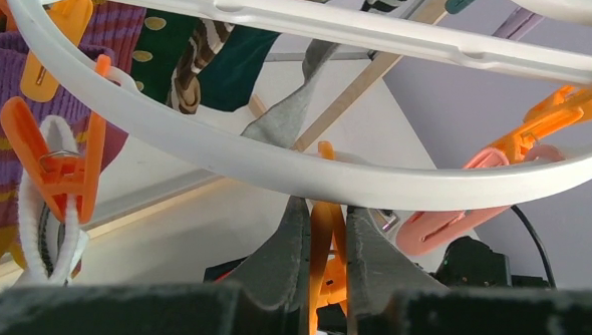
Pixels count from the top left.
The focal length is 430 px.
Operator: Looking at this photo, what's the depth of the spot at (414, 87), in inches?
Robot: 42.1
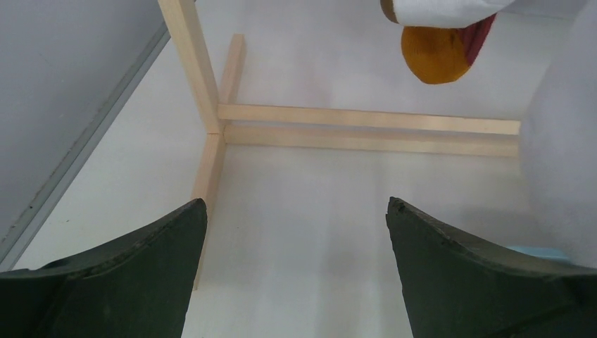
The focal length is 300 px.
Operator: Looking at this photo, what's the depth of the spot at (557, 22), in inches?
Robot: 16.7
